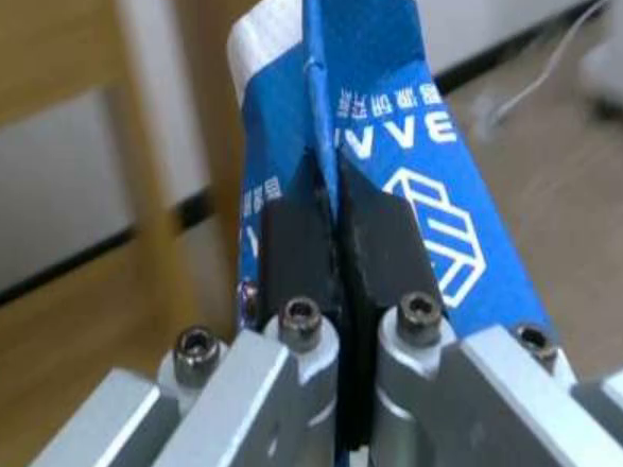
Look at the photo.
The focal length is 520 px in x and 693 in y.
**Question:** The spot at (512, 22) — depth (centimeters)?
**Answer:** 136.9

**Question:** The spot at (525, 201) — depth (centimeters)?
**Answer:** 95.5

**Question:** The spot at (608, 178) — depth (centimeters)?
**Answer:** 96.0

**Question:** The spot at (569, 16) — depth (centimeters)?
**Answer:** 145.2

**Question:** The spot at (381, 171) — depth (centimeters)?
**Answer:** 15.3

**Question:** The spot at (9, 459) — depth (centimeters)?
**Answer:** 53.8

